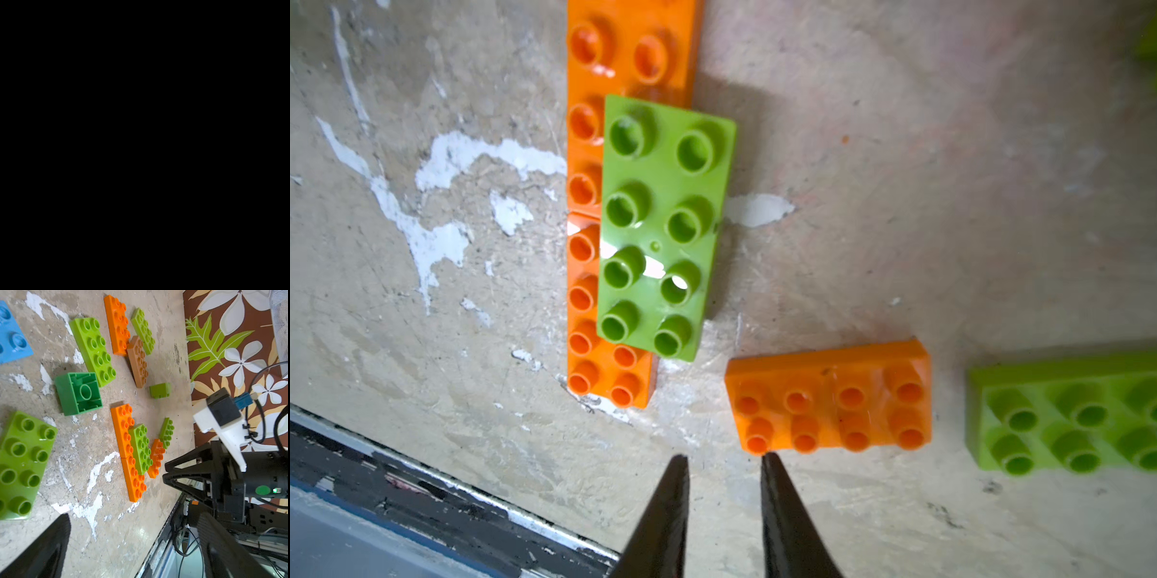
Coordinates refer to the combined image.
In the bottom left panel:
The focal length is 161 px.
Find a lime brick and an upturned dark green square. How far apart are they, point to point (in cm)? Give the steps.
Lime brick: at (13, 464), depth ≈ 10.4 cm
Upturned dark green square: at (78, 393), depth ≈ 13.9 cm
Difference in the image plane ≈ 5.9 cm
Depth difference = 13.9 - 10.4 = 3.5 cm
Distance = sqrt(difference in the image plane^2 + depth difference^2) = sqrt(5.9^2 + 3.5^2) = 6.9 cm
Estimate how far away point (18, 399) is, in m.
0.117
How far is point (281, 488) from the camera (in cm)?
19.2
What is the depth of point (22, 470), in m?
0.108
